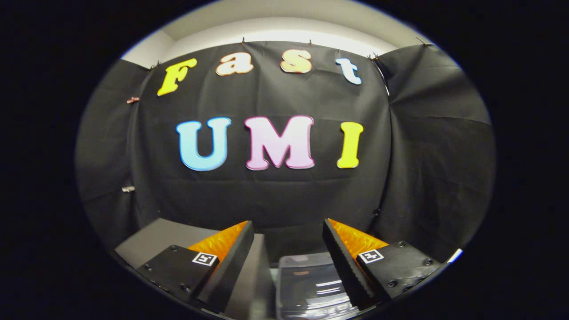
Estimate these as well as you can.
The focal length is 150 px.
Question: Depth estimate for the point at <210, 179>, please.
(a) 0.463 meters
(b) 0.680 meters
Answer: (b) 0.680 meters

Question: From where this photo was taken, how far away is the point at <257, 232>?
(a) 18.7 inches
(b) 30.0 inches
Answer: (b) 30.0 inches

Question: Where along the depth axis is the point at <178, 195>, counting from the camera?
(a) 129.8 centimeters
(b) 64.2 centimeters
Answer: (b) 64.2 centimeters

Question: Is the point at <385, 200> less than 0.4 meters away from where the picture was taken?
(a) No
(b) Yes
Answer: (a) No

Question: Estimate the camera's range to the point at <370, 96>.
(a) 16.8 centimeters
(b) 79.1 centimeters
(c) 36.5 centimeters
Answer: (b) 79.1 centimeters

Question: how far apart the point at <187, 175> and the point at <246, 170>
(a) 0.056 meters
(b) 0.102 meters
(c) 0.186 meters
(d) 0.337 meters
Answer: (d) 0.337 meters

